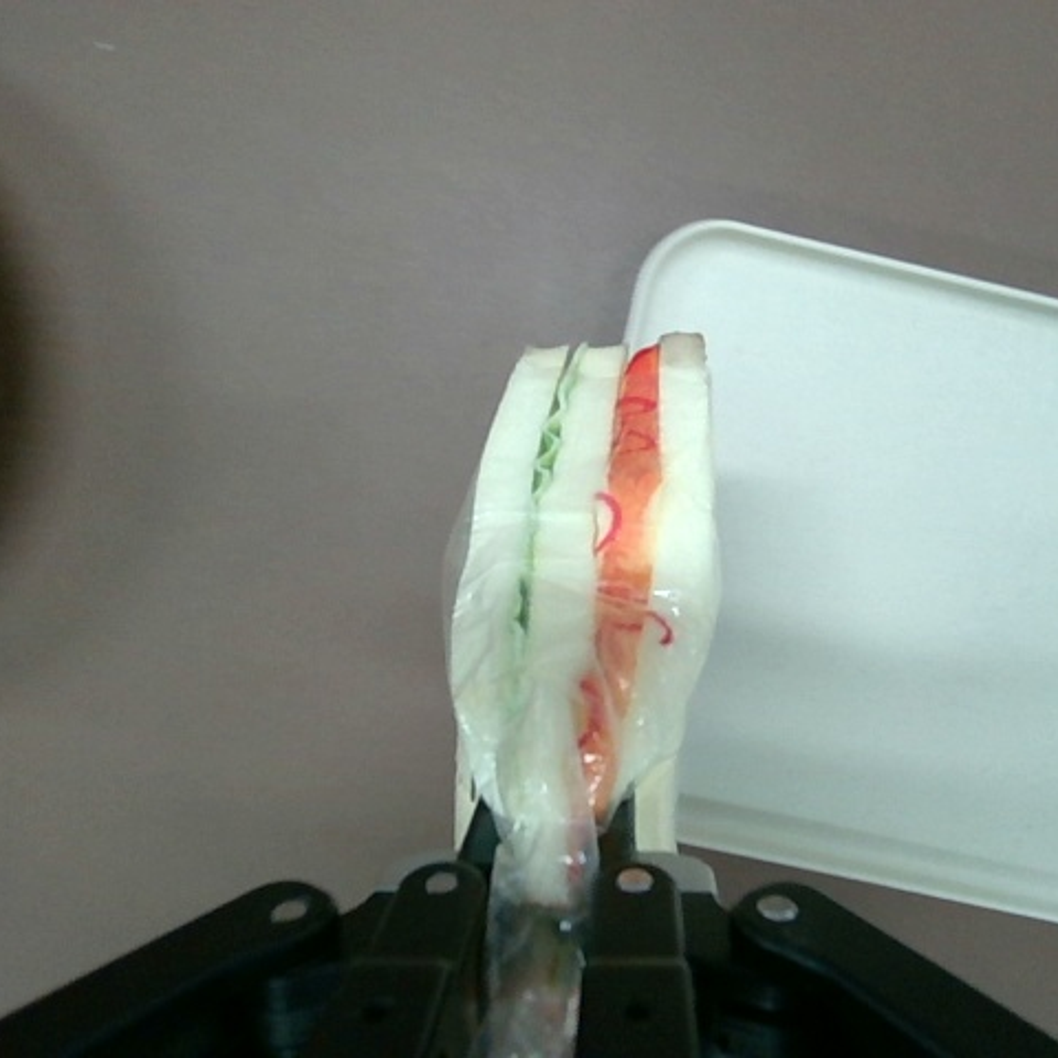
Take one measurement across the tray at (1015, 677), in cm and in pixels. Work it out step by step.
True size ≈ 26.7 cm
Opposite edges: (922, 891), (1048, 300)
Size in the image = √((1048 - 922)² + (891 - 300)²) = 604 px
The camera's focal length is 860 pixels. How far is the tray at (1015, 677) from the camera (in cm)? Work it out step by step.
Depth = focal length · true size / size in the image = 860 · 26.7 / 604 = 38.0 cm
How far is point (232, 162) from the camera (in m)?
0.355
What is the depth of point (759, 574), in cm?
37.2
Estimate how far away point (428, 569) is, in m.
0.376
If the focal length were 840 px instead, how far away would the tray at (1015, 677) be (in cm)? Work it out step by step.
Depth = focal length · true size / size in the image = 840 · 26.7 / 604 = 37.1 cm
